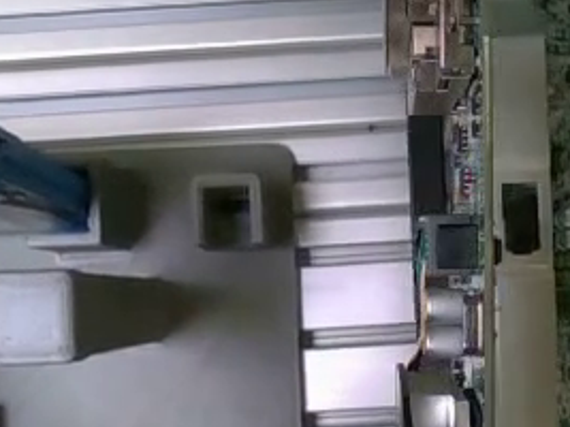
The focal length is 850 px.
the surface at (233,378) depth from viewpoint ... 0.396 metres
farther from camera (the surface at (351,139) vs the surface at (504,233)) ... The surface at (351,139)
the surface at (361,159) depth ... 0.405 metres
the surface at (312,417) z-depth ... 0.396 metres
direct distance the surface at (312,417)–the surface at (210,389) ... 0.050 metres
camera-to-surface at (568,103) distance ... 0.375 metres
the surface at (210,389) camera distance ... 0.397 metres
